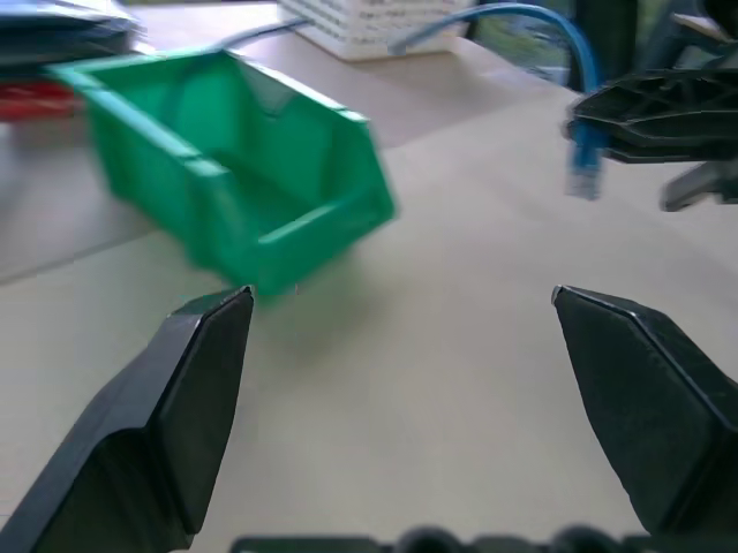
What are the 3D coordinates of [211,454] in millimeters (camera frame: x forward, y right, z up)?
(74, -26, -29)

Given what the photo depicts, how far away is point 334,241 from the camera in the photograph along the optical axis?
0.874ft

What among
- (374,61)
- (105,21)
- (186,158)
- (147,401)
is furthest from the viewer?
(374,61)

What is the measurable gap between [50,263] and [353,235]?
0.171 meters

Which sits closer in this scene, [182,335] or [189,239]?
[182,335]

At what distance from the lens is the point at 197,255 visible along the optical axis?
25.8 cm

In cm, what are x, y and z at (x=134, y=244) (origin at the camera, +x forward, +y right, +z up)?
(26.6, -13.8, 2.0)

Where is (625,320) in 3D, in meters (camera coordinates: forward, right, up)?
(0.078, 0.045, -0.007)

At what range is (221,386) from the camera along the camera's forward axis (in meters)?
0.079

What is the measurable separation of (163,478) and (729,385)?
0.080 m

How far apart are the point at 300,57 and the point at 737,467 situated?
550 mm

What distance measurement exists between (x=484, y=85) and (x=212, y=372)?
0.583 metres

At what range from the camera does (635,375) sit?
0.246 feet

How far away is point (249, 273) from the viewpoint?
0.789 ft

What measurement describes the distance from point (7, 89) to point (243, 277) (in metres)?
0.228

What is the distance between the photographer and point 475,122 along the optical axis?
0.489m

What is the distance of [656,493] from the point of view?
2.75 inches

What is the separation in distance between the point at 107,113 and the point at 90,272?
3.54 inches

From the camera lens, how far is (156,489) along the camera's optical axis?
0.206ft

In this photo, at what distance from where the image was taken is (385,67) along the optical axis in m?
0.548

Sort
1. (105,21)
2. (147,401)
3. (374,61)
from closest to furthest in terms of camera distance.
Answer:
(147,401), (105,21), (374,61)

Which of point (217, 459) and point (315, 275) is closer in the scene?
point (217, 459)

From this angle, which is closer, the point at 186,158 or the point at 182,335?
the point at 182,335
